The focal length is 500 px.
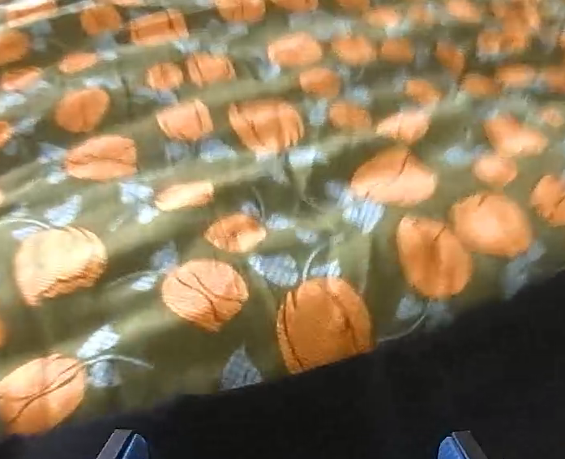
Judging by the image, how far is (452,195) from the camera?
0.28m

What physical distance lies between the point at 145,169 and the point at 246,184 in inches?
2.30

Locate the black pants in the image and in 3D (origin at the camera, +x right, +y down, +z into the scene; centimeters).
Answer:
[378, 388], at (3.9, 6.4, 19.3)

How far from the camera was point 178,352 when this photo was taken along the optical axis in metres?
0.20

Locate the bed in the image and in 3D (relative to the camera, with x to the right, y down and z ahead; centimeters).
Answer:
(216, 96), at (-4.3, -8.8, 32.0)

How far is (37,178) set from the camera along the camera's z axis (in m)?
0.26

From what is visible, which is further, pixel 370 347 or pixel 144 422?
pixel 370 347

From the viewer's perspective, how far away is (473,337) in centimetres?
21.3

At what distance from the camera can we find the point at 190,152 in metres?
0.28

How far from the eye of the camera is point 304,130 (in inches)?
12.19

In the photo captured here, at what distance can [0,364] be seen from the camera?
0.597 ft

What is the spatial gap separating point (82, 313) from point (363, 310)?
12.5cm

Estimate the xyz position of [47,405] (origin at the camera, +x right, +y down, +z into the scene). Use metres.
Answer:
(-0.094, 0.066, 0.172)

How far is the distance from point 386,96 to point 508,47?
0.19 metres

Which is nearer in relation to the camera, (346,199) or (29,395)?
(29,395)

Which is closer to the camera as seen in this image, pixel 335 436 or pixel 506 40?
pixel 335 436

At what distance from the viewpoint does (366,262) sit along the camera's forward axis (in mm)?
235

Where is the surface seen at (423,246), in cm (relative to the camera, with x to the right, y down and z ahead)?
(7.2, 0.7, 24.8)

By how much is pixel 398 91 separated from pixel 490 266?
16.2 centimetres
